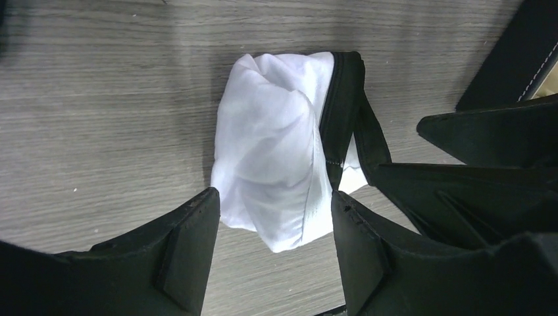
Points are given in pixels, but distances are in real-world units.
Question: Say how far the point at [403, 117] is from the point at [443, 153].
Answer: About 0.076 m apart.

Question: Find the depth of the point at [403, 117].
Answer: Depth: 0.240 m.

Question: Which has the larger distance to the camera, the point at [443, 153] or the point at [433, 24]?
Answer: It's the point at [443, 153].

Question: Along the viewing direction, how far away is the point at [129, 172]?
Answer: Maybe 0.171 m.

